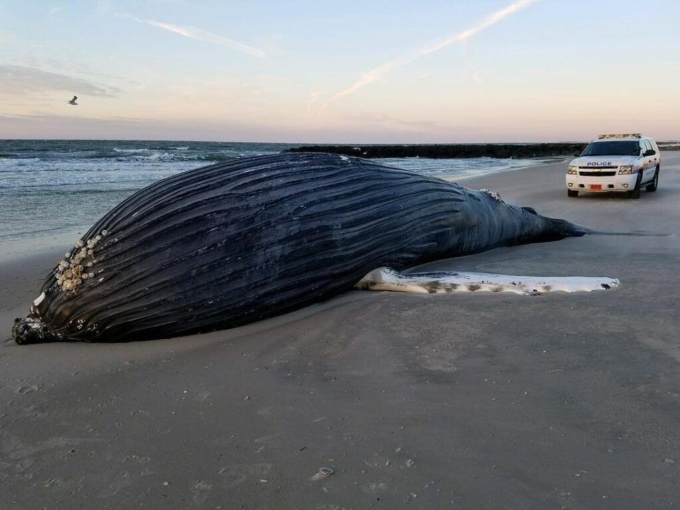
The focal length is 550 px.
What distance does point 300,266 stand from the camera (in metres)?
4.25

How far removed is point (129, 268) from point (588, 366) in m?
2.94

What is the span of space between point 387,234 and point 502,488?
121 inches

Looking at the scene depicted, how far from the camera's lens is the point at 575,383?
2755mm

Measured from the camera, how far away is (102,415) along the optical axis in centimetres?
281

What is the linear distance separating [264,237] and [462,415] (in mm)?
2092

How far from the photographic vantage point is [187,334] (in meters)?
3.90

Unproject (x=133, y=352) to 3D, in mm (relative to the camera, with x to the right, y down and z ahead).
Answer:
(-1376, 652, 3653)

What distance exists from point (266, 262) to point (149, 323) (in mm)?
920

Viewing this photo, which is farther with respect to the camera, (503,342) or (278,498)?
(503,342)

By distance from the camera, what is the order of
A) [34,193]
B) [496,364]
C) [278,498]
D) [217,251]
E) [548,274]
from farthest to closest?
[34,193], [548,274], [217,251], [496,364], [278,498]

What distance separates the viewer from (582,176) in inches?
513

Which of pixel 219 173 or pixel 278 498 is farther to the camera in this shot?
pixel 219 173

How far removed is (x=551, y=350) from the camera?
3169 mm

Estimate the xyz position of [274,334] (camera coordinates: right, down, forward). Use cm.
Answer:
(-46, 55, 380)

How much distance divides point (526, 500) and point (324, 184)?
10.3 feet

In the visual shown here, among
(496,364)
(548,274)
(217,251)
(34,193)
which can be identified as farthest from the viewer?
(34,193)

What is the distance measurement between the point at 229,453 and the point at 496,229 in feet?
15.8

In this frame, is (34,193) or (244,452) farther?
(34,193)

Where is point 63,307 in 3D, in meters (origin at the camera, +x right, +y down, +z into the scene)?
(-1.95, 0.37, 3.85)

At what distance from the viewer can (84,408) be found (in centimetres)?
289

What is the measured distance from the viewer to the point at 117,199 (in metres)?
13.9

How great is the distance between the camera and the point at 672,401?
2526 mm
